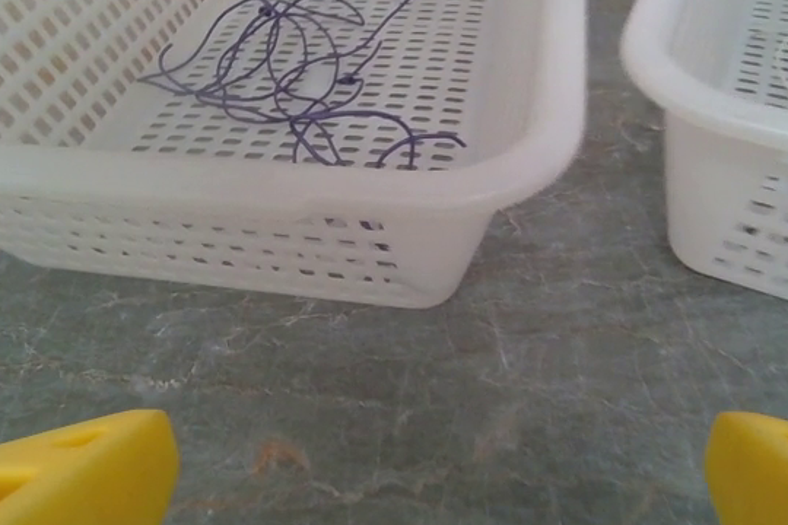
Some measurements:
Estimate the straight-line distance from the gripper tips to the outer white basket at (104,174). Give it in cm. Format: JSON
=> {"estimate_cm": 11.3}
